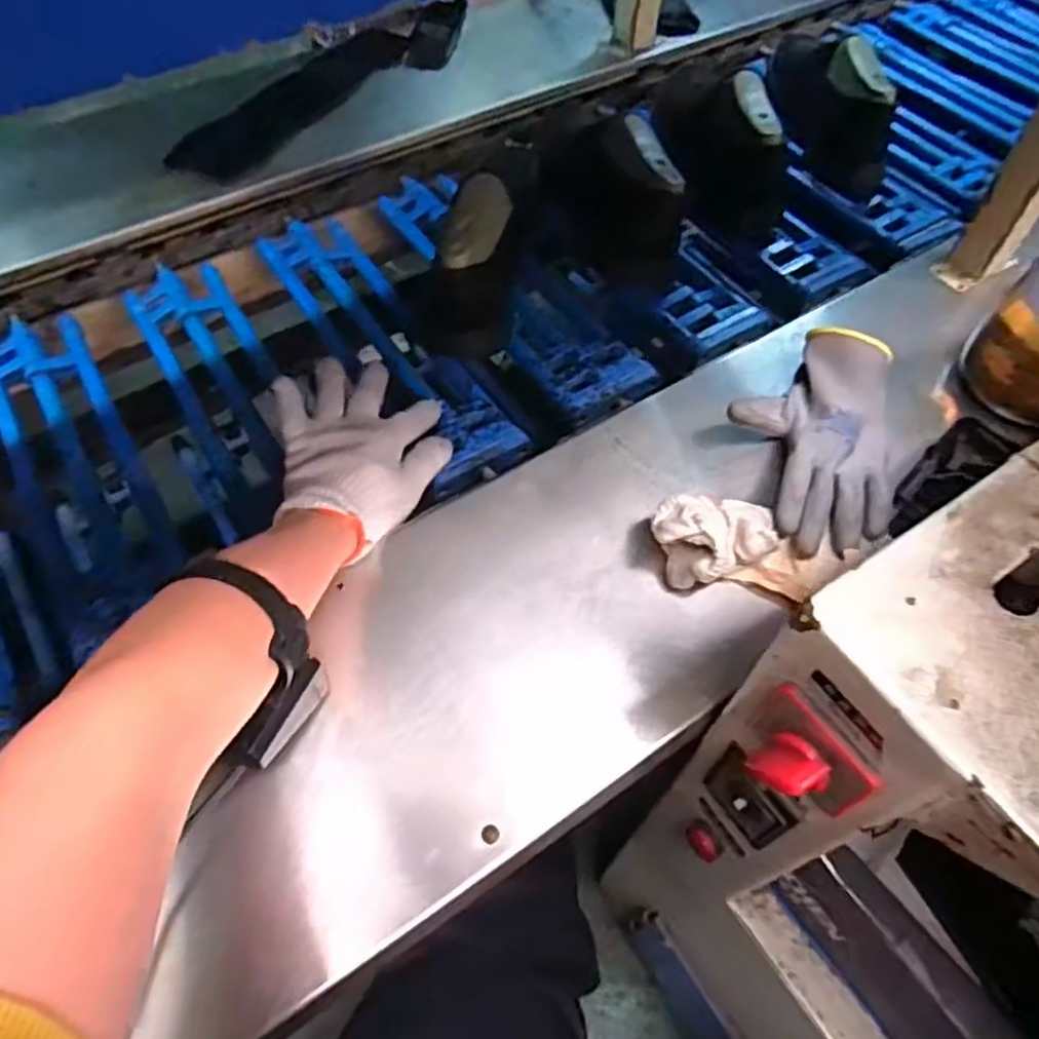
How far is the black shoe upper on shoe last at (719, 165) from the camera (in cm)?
79.1
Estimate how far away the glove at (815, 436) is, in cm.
56.2
